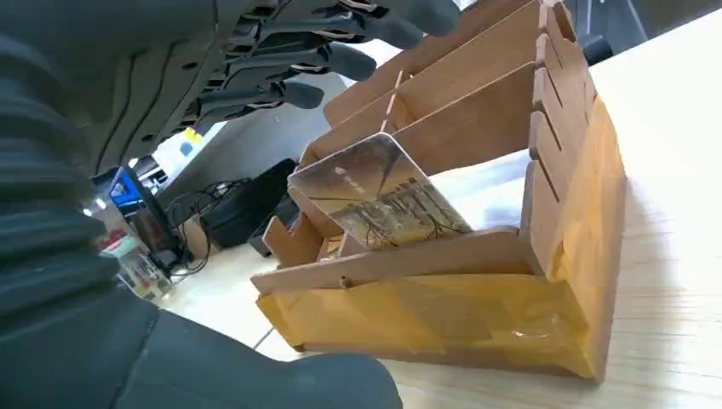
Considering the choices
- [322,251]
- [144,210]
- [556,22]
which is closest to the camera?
[556,22]

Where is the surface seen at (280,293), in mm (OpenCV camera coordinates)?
(-58, 53, 238)

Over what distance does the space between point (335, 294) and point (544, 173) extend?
12.2cm

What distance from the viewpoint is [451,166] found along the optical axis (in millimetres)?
209

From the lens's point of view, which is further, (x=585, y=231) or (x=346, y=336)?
(x=346, y=336)

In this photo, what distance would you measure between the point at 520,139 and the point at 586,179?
0.120 feet

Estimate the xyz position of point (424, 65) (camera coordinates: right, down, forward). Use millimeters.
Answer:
(37, -100, 251)

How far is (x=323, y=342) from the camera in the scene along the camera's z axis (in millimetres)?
250

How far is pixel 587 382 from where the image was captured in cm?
14.1

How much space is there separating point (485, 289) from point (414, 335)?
6.1 cm

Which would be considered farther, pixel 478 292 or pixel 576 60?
pixel 576 60

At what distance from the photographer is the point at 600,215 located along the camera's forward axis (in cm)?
16.9

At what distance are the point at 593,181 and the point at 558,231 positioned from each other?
0.194 feet

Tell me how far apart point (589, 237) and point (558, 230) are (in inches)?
1.27

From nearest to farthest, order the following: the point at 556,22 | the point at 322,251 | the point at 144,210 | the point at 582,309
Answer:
the point at 582,309 < the point at 556,22 < the point at 322,251 < the point at 144,210

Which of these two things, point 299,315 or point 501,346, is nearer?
point 501,346

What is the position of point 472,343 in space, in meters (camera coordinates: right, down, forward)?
(0.046, 0.059, 0.163)

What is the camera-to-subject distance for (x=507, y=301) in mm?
135

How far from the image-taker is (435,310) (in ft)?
0.53

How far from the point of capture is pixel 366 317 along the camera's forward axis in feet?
0.65

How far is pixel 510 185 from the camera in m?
0.16

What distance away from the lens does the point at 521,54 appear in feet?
0.65

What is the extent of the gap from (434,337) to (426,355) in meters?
0.02
